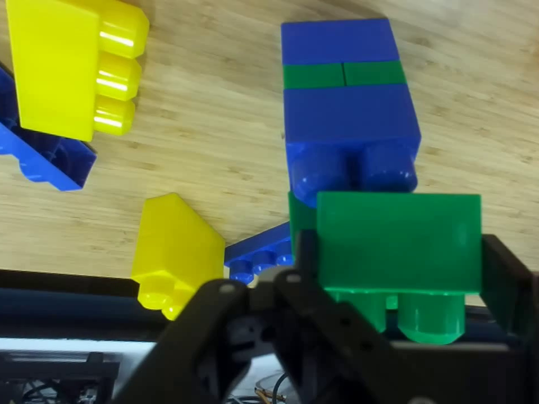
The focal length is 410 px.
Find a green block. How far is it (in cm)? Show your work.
Position in the image: (367, 73)
Edge pixels: (344, 74), (403, 71)
Apparent size = sqrt((403 - 344)**2 + (74 - 71)**2) = 59 px
True size ~ 3.0 cm
Depth = focal length * true size / apparent size = 410 * 3.0 / 59 = 20.8 cm
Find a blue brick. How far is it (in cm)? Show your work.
Position in the image: (347, 41)
Edge pixels: (282, 44), (394, 39)
Apparent size = sqrt((394 - 282)**2 + (44 - 39)**2) = 112 px
True size ~ 6.2 cm
Depth = focal length * true size / apparent size = 410 * 6.2 / 112 = 22.7 cm
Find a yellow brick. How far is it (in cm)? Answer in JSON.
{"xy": [177, 264], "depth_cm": 34.3}
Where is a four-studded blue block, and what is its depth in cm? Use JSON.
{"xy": [260, 253], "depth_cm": 42.8}
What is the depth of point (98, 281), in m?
0.60
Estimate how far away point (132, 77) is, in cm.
24.0
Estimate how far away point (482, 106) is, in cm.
30.8
